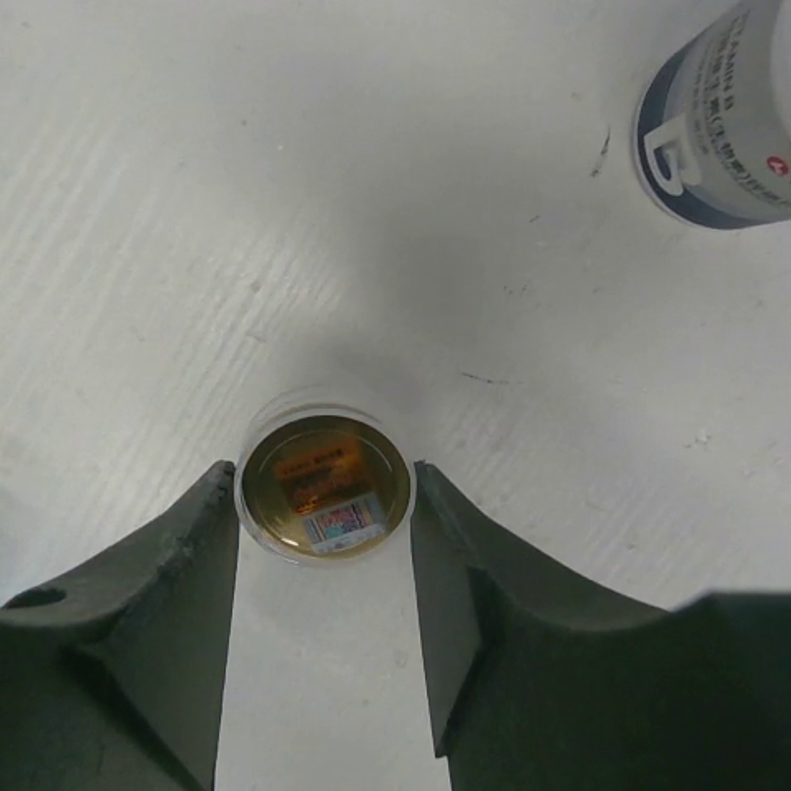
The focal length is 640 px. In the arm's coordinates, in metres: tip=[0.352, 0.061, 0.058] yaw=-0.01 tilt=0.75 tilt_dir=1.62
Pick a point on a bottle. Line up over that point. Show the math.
Bottle: at (747, 124)
Spot straight below the gripper: (327, 476)
Offset right in the image ≈ 0.082 m
Offset up in the image ≈ 0.074 m
Image right, in the arm's axes = (cos(yaw), sin(yaw)) = (cos(-0.01), sin(-0.01)) = (1.000, -0.010)
Image up, in the arm's axes = (-sin(yaw), cos(yaw)) = (0.010, 1.000)
Move = offset right * image right + offset up * image up = 0.082 * (1.000, -0.010) + 0.074 * (0.010, 1.000) = (0.083, 0.073) m
Goal = tip + move = (0.352, 0.061) + (0.083, 0.073) = (0.435, 0.134) m
Distance to move = sqrt(0.083^2 + 0.073^2) = 0.111 m
Lined up before the move (within 0.02 m)? 0.111 >= 0.02, so no
